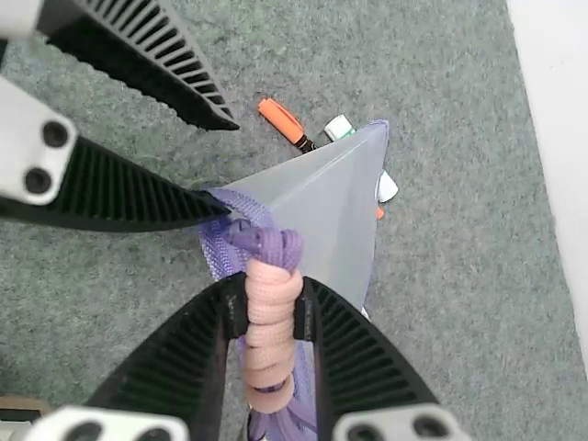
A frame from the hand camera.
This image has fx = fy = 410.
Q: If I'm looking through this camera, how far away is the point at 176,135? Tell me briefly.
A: Depth: 30.6 centimetres.
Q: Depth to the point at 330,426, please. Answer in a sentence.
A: Its depth is about 7.8 centimetres.
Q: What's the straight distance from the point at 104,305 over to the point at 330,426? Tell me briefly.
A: 24.8 centimetres
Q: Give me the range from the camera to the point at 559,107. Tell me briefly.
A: Roughly 42.8 centimetres from the viewpoint.
